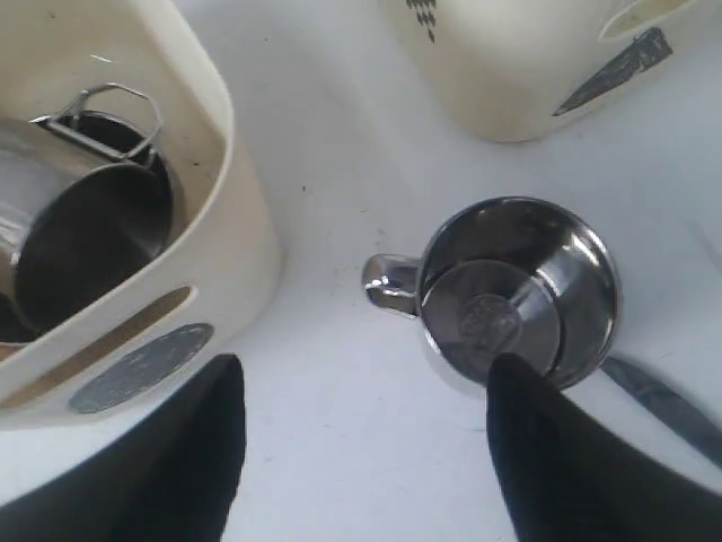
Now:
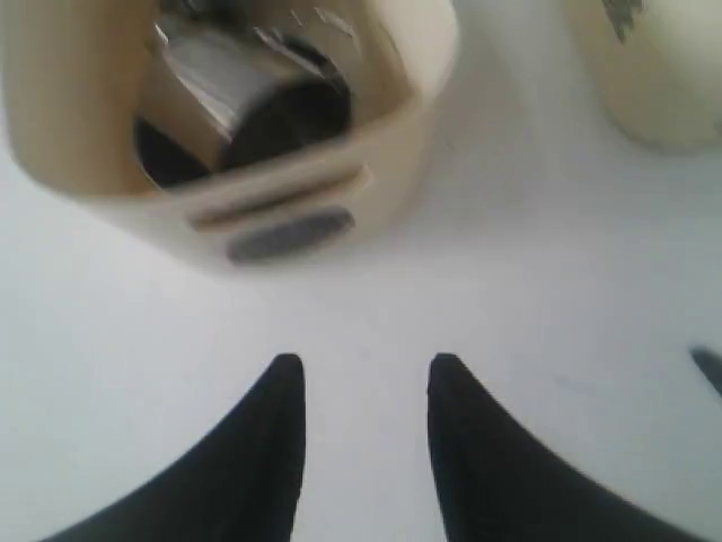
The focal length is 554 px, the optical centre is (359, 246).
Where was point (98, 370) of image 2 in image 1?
out of view
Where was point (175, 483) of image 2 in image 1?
on the gripper
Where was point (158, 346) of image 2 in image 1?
hidden
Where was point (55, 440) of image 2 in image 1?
out of view
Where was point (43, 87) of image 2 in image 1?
out of view
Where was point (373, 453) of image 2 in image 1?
out of view
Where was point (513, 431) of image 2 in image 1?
on the gripper
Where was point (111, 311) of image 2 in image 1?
out of view
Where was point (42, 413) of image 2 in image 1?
out of view
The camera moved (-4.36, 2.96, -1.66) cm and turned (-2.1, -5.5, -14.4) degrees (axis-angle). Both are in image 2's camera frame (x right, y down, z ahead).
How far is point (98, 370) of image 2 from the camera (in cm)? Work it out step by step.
In image 1: out of view, so can't triangulate
Depth: about 31.5 cm
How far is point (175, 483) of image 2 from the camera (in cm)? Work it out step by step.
In image 1: it moves with the camera, so can't triangulate
Depth: about 7.2 cm
